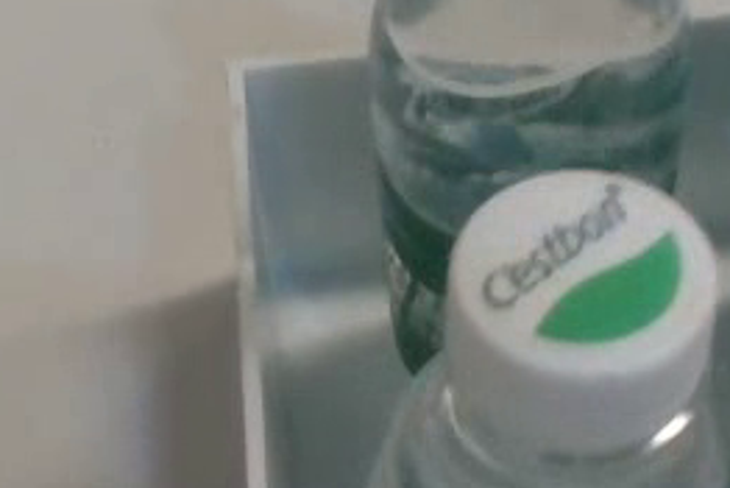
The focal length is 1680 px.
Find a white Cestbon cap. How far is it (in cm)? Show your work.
Location: (580, 277)
Opposite edges: (568, 451), (594, 174)
Size in pixels = sqrt((594 - 568)^2 + (451 - 174)^2) = 278 px
Actual size ≈ 3.4 cm
Distance = focal length * actual size / size in pixels = 1680 * 3.4 / 278 = 20.5 cm
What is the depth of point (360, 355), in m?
0.420
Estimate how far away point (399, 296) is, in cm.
36.0
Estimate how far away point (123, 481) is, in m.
0.407
